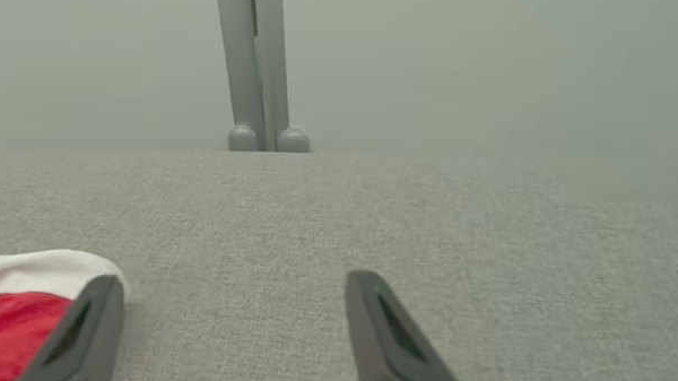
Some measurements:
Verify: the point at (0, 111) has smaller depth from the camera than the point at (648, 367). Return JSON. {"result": false}
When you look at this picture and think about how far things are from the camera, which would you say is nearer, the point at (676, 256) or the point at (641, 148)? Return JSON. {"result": "point at (676, 256)"}
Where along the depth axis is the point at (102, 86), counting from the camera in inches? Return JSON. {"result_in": 28.3}
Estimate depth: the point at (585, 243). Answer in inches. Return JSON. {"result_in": 12.6}
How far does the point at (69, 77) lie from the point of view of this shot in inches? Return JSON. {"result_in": 28.1}
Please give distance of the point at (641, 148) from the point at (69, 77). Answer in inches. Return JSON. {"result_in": 27.4}
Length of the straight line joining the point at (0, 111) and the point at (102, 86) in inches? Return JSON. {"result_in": 7.0}
